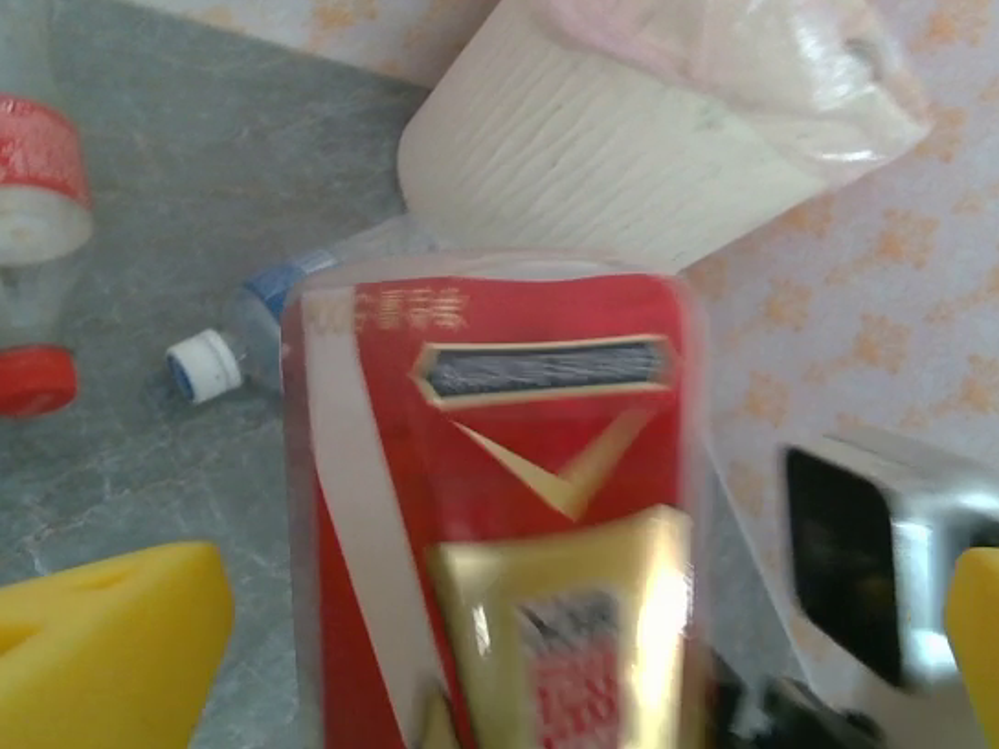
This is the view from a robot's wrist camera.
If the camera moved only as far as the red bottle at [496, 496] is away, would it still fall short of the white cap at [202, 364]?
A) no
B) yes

B)

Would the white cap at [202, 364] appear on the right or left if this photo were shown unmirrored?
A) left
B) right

A)

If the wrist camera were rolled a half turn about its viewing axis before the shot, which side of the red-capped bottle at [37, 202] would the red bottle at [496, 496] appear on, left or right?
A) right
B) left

B)

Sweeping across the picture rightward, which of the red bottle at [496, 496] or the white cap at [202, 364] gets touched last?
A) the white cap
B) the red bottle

B)

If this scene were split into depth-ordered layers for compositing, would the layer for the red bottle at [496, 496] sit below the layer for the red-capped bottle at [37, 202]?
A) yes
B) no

B)

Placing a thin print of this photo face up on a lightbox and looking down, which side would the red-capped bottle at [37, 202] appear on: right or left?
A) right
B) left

B)

